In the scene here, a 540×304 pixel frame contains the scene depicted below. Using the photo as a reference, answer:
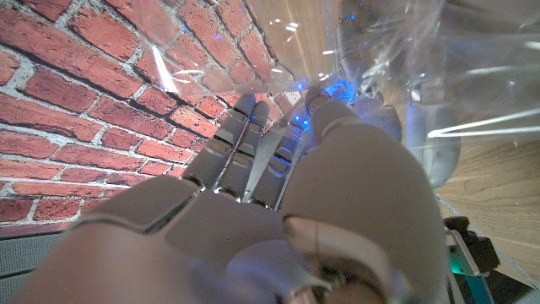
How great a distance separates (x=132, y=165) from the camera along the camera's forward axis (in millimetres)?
564

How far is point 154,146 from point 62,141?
0.617ft

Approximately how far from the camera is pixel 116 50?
1.152 ft

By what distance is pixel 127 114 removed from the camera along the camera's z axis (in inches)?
17.65

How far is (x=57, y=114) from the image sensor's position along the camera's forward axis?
0.366 metres

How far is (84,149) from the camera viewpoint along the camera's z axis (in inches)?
17.52

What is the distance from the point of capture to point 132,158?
1.798 feet

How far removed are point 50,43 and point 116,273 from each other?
44.5 cm

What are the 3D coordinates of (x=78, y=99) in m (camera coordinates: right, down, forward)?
(-0.382, -0.107, 0.369)

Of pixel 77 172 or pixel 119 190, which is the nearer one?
pixel 77 172

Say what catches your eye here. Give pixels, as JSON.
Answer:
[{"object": "cellophane", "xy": [405, 68]}]

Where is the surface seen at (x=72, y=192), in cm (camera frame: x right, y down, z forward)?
(-54.9, 8.8, 51.4)

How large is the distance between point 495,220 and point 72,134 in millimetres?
766

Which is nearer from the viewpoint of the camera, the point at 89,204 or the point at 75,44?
the point at 75,44

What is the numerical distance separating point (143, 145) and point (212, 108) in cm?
21.8

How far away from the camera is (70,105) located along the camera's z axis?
1.206ft

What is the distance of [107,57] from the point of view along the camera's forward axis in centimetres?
35.0

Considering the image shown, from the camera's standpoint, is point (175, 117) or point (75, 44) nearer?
point (75, 44)
